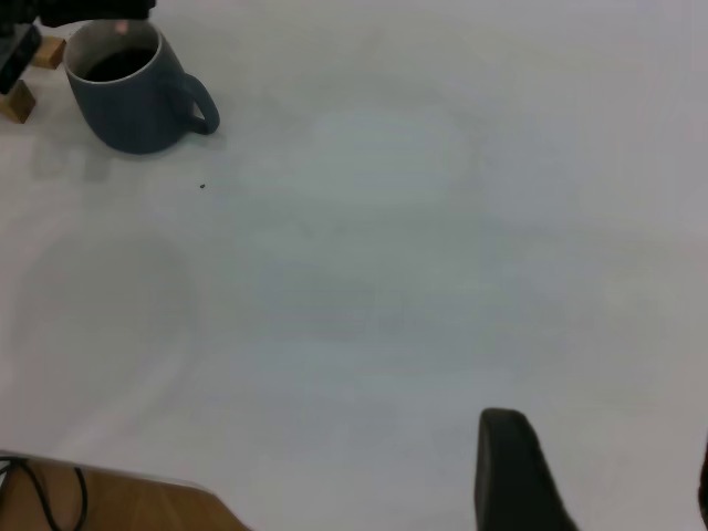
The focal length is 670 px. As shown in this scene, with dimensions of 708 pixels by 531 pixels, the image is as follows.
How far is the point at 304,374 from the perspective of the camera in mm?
503

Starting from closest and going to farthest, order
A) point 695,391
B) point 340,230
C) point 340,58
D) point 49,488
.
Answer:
point 695,391, point 340,230, point 340,58, point 49,488

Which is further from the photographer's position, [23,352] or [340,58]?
[340,58]

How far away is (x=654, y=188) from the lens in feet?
1.889

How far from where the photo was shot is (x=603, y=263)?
540mm

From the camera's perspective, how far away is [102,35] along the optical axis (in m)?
0.575

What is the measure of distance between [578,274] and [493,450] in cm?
46.1

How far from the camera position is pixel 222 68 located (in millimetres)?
672

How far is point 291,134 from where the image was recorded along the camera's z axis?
2.047ft

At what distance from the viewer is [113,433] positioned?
487mm

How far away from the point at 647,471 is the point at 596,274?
0.154 metres

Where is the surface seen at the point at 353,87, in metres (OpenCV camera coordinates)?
(0.005, -0.177, 0.651)

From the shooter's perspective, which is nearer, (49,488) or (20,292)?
(20,292)

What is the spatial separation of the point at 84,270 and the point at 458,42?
1.364 ft

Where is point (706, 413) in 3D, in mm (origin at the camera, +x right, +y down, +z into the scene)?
(251, 100, 476)

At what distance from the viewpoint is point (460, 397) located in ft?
1.603

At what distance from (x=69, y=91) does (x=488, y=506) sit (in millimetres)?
676

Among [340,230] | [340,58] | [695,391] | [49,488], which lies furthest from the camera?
[49,488]

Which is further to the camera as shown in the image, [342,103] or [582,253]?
[342,103]

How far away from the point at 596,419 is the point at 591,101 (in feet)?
1.009

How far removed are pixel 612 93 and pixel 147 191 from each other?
435mm

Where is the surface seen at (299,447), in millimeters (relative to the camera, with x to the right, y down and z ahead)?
(-34, 124, 475)

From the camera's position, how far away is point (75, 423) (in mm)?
493
